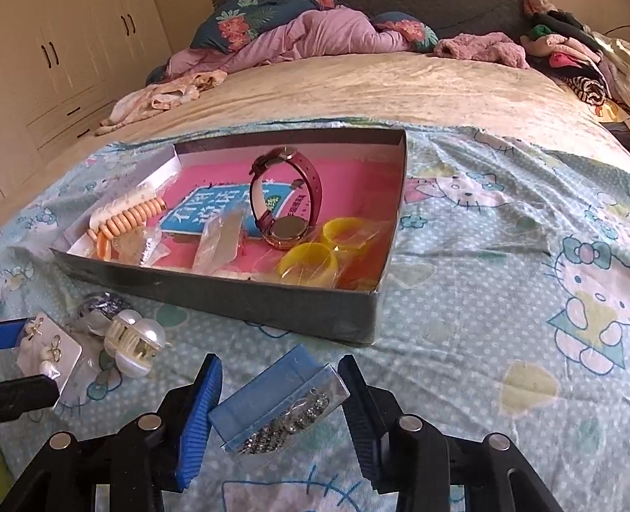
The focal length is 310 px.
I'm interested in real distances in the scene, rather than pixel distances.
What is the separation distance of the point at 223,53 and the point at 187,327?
1.463 m

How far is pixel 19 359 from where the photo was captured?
0.120 meters

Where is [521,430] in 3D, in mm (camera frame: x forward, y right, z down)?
(108, 103, 78)

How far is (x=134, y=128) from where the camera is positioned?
780 millimetres

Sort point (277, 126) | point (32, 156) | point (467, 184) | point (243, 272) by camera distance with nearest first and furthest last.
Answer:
point (243, 272) → point (467, 184) → point (277, 126) → point (32, 156)

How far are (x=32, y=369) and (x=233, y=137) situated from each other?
0.326 m

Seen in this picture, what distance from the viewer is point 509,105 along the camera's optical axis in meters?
0.506

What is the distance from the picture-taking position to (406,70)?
0.790 m

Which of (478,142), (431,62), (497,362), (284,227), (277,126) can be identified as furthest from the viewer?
(431,62)

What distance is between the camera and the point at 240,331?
0.178 m

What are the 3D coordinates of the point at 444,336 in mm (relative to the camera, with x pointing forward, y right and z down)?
(155, 71, 42)

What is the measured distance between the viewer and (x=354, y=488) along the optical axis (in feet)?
0.354

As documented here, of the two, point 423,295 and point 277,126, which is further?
point 277,126

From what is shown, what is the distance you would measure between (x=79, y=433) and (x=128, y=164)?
0.478m

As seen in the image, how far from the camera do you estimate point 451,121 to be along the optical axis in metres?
0.424

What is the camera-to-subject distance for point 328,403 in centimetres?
9.0

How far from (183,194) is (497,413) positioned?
0.347 meters

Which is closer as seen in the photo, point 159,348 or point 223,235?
point 159,348

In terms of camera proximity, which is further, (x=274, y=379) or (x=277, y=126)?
(x=277, y=126)

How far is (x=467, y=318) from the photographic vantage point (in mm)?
160

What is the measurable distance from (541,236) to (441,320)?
115mm

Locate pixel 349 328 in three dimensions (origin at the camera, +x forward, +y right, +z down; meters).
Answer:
(0.154, 0.017, 0.036)

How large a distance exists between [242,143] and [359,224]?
21.9 centimetres
